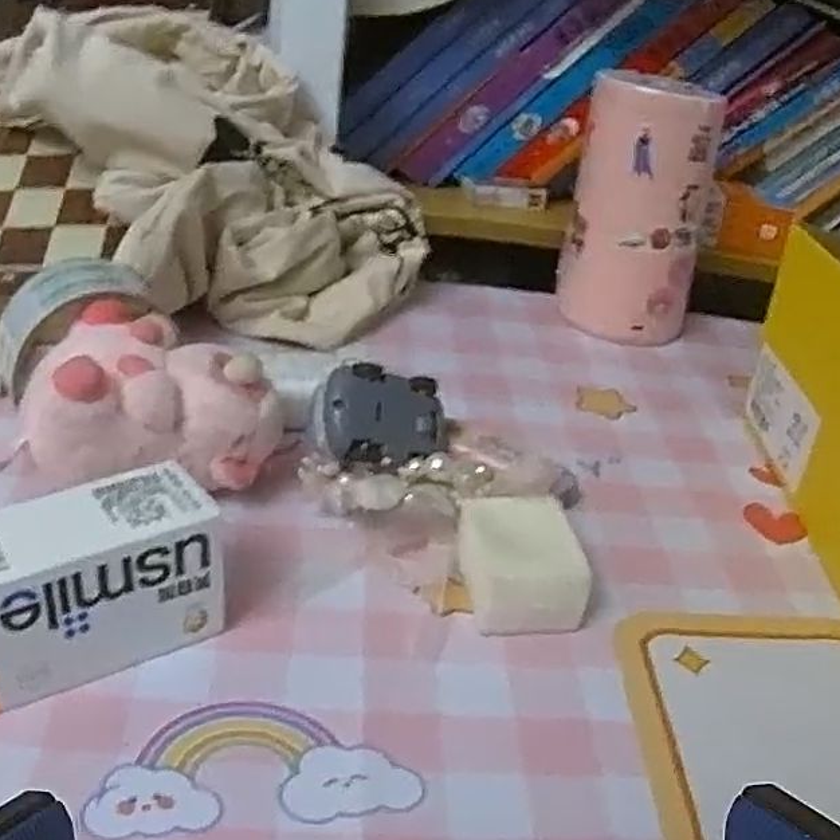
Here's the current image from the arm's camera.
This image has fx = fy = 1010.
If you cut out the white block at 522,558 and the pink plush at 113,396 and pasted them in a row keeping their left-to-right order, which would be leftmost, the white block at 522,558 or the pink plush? The pink plush
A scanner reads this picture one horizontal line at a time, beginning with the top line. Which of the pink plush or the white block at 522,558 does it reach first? The pink plush
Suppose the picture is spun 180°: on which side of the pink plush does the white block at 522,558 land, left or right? Left
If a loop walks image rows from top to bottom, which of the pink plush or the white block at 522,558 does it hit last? The white block
